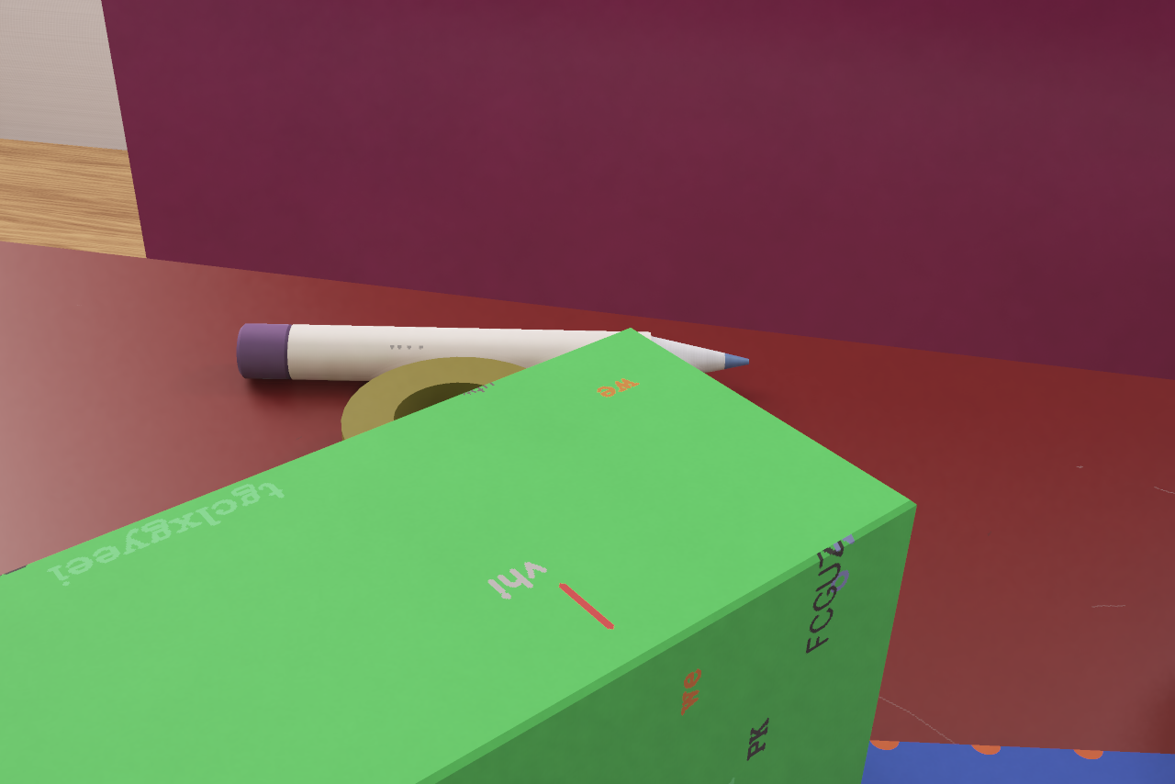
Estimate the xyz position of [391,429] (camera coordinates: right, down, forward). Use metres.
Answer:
(-0.032, 0.006, 0.212)

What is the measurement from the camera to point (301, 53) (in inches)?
25.33

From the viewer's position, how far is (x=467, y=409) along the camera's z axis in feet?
0.71

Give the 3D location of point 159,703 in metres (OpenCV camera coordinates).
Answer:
(-0.053, 0.038, 0.161)

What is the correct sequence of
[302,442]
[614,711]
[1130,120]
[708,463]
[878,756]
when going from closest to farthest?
[614,711], [708,463], [878,756], [302,442], [1130,120]

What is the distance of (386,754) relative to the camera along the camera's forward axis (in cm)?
15.5

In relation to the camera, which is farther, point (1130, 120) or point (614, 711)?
point (1130, 120)

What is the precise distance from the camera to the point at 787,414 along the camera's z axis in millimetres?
373

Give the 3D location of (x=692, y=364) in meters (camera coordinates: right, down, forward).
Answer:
(0.030, -0.008, 0.377)

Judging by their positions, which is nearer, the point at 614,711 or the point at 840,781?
the point at 614,711

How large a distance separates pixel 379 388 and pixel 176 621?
0.569 feet

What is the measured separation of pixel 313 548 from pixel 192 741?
3.7cm

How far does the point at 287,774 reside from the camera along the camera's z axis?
15.2 centimetres

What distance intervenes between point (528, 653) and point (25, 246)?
1.132ft

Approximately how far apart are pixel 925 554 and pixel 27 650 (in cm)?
21.8

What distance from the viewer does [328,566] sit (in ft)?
0.60

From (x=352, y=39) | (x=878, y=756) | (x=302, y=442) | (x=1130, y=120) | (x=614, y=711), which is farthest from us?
(x=352, y=39)

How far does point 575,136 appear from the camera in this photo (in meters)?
0.64

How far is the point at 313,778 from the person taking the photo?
0.498 ft

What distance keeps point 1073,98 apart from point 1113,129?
0.02 m

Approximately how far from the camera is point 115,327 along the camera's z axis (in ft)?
1.33

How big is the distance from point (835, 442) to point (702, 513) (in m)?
0.17
